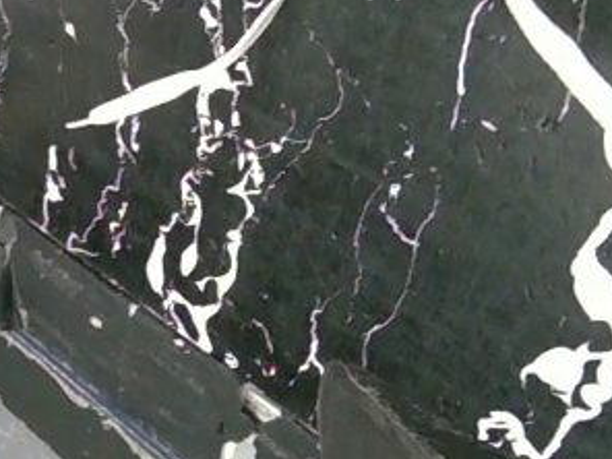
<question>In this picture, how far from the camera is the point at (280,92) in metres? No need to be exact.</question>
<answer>0.29 m</answer>
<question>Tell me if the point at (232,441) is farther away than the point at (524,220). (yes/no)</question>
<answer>yes</answer>
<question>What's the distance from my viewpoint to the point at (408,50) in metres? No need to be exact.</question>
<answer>0.26 m</answer>
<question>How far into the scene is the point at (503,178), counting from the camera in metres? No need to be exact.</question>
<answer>0.26 m</answer>
